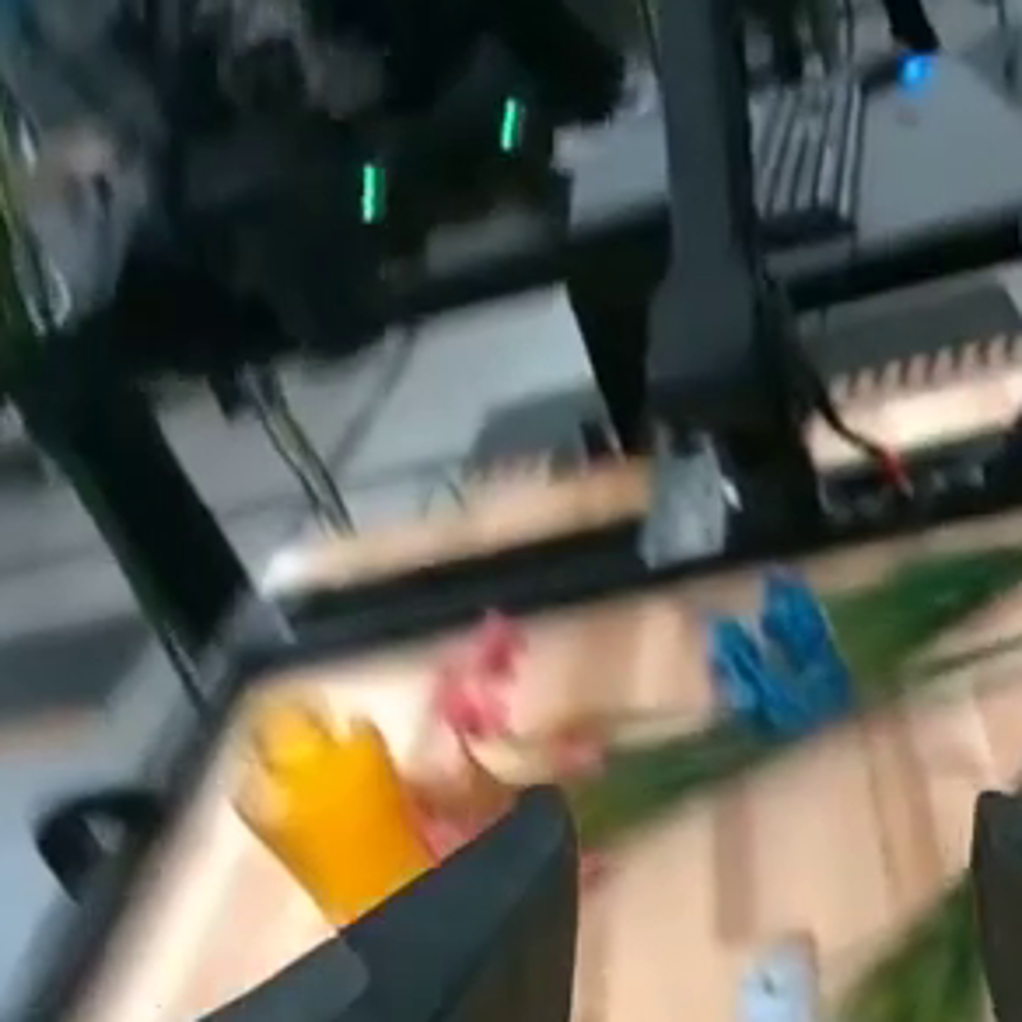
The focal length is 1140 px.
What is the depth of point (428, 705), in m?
0.672
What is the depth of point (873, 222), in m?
0.958
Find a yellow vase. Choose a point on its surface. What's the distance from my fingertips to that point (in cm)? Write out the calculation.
Where the fingertips would meet: at (780, 838), depth ≈ 11.0 cm
Yellow vase: at (327, 806), depth ≈ 50.9 cm
Ahead = object depth − fingertip depth = 50.9 − 11.0 = 39.9 cm
Right of the fingertips ≈ -16.7 cm
Down from the fingertips ≈ 5.6 cm
Total distance = √(ahead² + right² + down²) = √(39.9² + (-16.7)² + 5.6²) = 43.6 cm
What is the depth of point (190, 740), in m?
0.686
